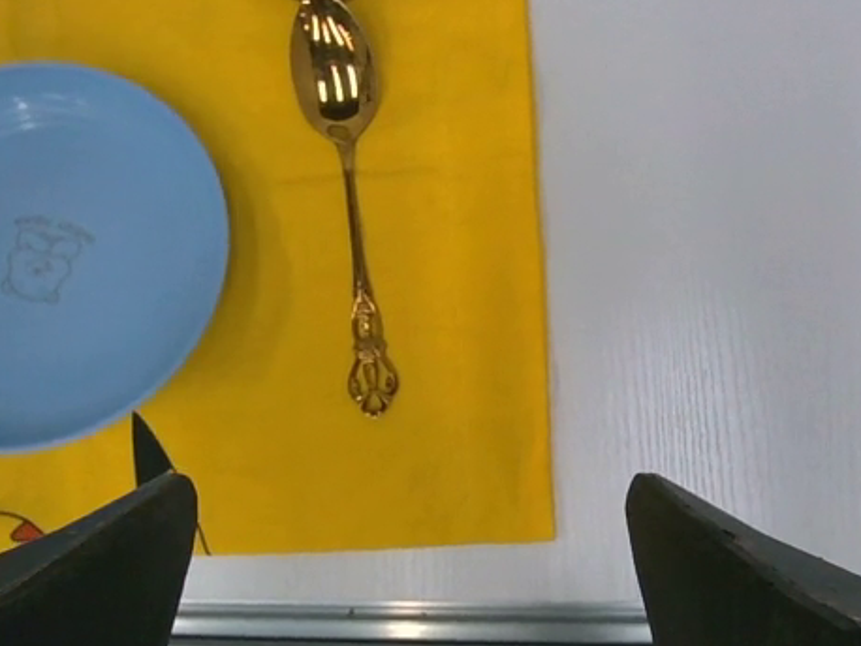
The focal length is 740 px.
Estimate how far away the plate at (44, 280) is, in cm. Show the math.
Real size ≈ 19.7 cm
Edges: (27, 64), (27, 449)
Size in pixels = 449 - 64 = 385 px
Depth = focal length × real size / size in pixels = 740 × 19.7 / 385 = 37.9 cm
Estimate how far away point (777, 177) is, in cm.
34.2
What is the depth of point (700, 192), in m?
0.347
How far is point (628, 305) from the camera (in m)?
0.353
